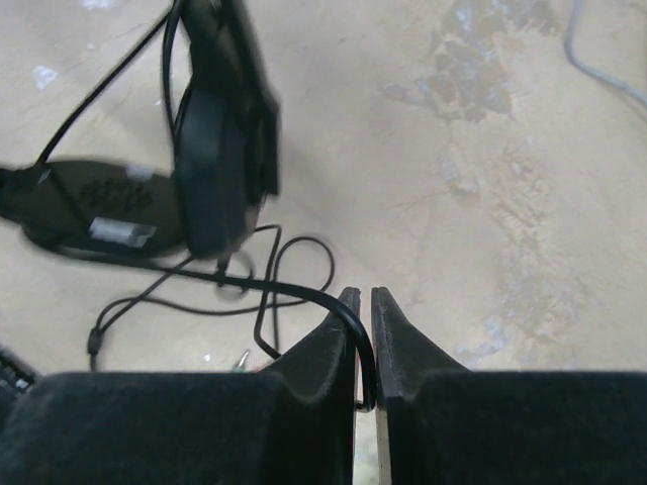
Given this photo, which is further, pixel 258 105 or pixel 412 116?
pixel 412 116

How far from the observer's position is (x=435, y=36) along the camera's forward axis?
0.371 m

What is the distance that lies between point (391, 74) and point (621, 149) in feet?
0.749

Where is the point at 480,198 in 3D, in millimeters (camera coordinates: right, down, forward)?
(141, -39, 382)

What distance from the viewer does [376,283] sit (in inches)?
15.09

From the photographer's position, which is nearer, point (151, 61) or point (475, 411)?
point (475, 411)

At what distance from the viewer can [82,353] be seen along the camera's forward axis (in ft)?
1.235

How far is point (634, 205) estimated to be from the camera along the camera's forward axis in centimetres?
38.9

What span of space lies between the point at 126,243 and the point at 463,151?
0.924 feet

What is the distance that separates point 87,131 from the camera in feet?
1.197

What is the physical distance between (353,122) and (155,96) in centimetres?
15.9

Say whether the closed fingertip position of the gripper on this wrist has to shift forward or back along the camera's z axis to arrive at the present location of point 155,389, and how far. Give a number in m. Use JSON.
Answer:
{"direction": "back", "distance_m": 0.113}

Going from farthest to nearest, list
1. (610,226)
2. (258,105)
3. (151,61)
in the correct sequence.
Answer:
1. (610,226)
2. (151,61)
3. (258,105)

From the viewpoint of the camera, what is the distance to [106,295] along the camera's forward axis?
1.227ft

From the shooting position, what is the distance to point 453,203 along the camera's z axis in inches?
15.02

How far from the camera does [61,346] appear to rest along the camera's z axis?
1.231 feet

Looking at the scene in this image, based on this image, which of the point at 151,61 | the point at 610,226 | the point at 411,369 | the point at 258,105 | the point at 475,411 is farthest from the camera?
the point at 610,226

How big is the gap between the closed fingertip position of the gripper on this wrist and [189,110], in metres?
0.103

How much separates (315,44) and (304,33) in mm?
12

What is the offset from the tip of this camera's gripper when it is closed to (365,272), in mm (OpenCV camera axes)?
(23, 8, 233)

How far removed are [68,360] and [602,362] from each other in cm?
47.9

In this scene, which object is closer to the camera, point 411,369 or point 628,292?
point 411,369

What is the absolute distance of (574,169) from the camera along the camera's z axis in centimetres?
38.4

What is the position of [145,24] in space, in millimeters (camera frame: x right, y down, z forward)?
(-139, -171, 361)

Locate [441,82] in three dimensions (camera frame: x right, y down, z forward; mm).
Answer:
(103, -139, 374)

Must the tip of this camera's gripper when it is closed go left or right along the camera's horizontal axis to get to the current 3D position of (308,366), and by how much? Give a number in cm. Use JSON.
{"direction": "left", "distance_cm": 1.7}

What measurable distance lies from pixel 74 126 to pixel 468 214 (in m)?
0.331
